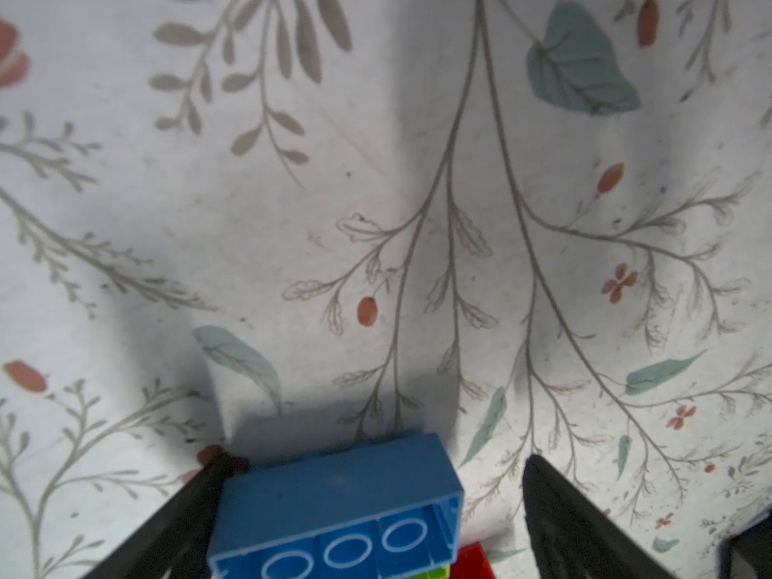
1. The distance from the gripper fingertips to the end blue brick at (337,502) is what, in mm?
16
